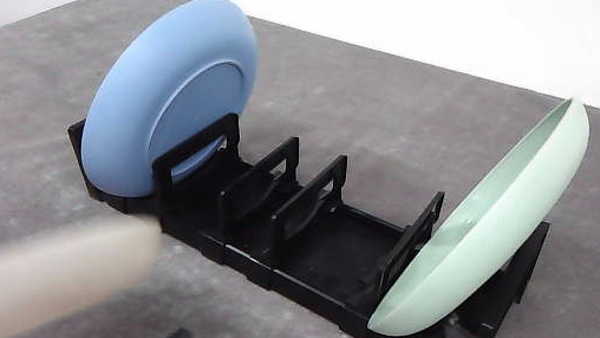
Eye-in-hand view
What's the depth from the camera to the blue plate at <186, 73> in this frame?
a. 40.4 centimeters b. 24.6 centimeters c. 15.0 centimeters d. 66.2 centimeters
a
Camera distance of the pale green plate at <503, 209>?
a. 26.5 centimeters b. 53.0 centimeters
a
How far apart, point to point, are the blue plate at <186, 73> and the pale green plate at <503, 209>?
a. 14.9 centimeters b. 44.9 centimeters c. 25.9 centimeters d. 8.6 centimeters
c
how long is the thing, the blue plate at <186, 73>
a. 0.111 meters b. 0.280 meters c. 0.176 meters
c
